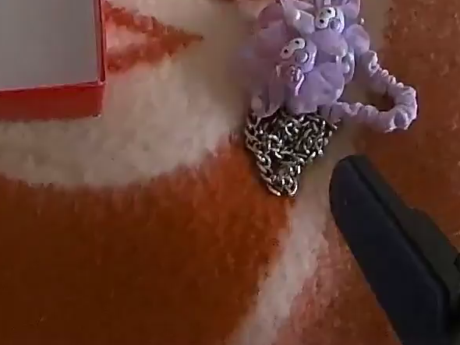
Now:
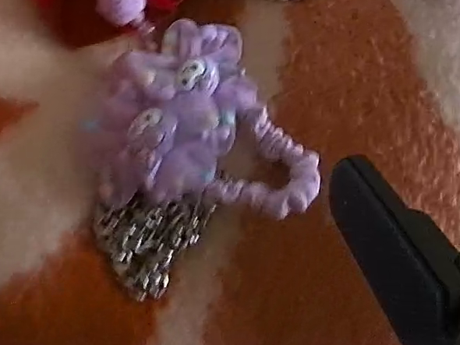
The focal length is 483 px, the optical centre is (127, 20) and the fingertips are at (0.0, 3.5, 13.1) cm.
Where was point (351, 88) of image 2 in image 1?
[438, 47]
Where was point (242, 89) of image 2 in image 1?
[359, 36]
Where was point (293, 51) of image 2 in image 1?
[395, 18]
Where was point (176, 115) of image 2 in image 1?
[316, 44]
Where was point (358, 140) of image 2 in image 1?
[444, 84]
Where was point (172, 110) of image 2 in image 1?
[312, 41]
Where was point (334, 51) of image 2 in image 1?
[425, 20]
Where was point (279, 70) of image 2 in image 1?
[384, 30]
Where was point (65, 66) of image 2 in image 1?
[222, 12]
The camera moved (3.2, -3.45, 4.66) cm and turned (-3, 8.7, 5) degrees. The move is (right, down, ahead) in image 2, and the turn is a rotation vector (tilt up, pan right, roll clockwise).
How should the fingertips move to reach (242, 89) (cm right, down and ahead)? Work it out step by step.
In image 1: (359, 36)
Lens distortion: significant, but it mostly cancels in the depth
Corrected for the turn = (359, 36) rotated by (3, -8.7, -5) degrees = (274, -6)
Disparity in y = -6 - 89 = -95 px
Pixels from centre = -6 - 20 = -26 px
Depth = (focal length * move down - pixels from centre * move ahead) / disparity = (483 * (-3.45) - (-26) * 4.66) / (-95) = (-1666.35 - (-121.16)) / (-95) = -1545.19 / (-95) = 16.3 cm
Right of the camera = (x - centre x) * depth / focal length = (242 - 127) * 16.3 / 483 = 3.9 cm
Down from the camera = (y - centre y) * depth / focal length = (89 - 20) * 16.3 / 483 = 2.3 cm
From the fingertips = (right, down, depth) - fingertips = (3.9, 2.3, 16.3) - (0.0, 3.5, 13.1) = (3.9, -1.2, 3.2) cm
Is that point where the fingertips would close? no
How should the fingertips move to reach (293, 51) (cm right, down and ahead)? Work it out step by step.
In image 1: (395, 18)
Lens distortion: too large to triangulate
Depth by eye ~ 17.8 cm
Right of the camera ~ 6.4 cm
Down from the camera ~ 1.2 cm
From the fingertips = (right, down, depth) - fingertips = (6.4, 1.2, 17.8) - (0.0, 3.5, 13.1) = (6.4, -2.3, 4.7) cm
Is that point where the fingertips would close? no
